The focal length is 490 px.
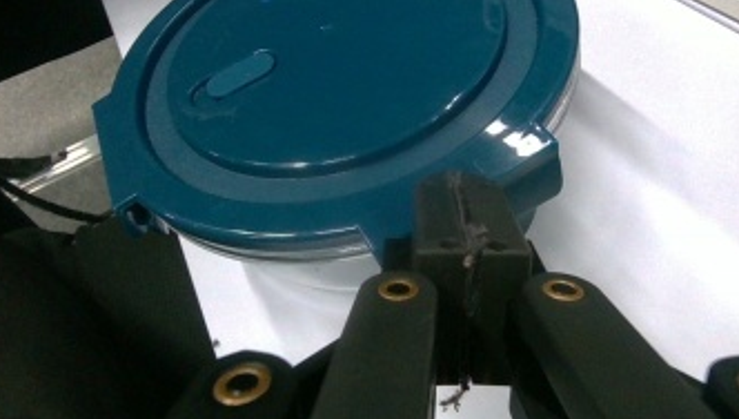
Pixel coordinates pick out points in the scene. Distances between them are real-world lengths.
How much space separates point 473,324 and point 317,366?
1.01 inches

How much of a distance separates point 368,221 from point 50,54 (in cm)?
146.9

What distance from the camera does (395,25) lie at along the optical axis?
0.14 metres

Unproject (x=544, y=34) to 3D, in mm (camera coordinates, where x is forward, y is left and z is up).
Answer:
(115, -43, 43)

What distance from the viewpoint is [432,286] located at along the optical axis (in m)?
0.07

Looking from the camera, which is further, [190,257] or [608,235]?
[190,257]

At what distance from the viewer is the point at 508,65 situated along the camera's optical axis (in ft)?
0.37

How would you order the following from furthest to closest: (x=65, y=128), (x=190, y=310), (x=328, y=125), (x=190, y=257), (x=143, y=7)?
(x=65, y=128) → (x=143, y=7) → (x=190, y=310) → (x=190, y=257) → (x=328, y=125)

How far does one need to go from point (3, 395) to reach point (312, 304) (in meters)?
0.12

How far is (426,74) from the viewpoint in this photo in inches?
4.62

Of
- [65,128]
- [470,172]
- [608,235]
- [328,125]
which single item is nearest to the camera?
[470,172]

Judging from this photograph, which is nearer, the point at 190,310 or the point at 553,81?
the point at 553,81

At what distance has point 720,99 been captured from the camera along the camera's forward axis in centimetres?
18.1

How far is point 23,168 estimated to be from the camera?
1.30 metres

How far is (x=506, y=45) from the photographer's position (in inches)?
4.67

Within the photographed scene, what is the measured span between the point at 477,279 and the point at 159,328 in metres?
0.21

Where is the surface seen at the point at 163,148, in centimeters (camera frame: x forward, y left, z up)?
(13.6, 5.6, 1.7)

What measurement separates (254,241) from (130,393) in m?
0.14

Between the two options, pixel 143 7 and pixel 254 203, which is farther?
pixel 143 7

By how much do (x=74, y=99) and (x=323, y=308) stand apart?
155.9 centimetres

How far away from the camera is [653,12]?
214 millimetres

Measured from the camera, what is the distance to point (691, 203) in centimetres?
16.2

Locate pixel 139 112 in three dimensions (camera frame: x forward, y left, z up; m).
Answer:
(0.149, 0.069, 0.029)
